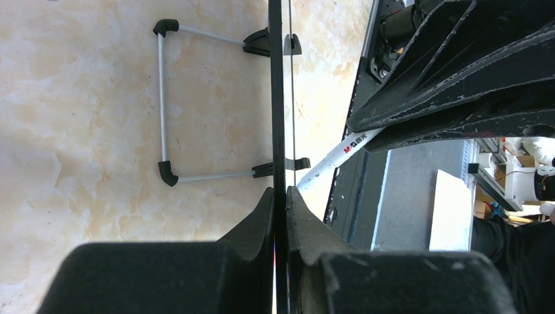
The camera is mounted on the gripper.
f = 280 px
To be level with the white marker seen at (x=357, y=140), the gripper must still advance 2.9 cm.
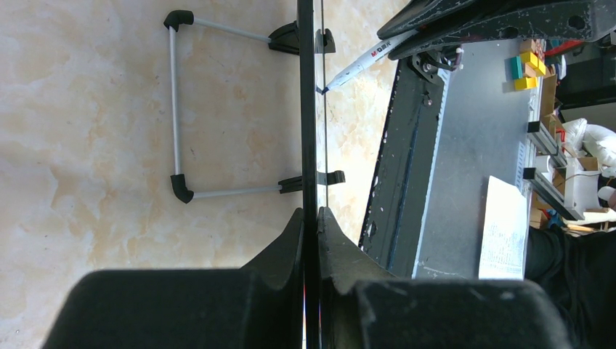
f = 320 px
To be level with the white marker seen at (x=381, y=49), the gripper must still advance 12.7 cm.
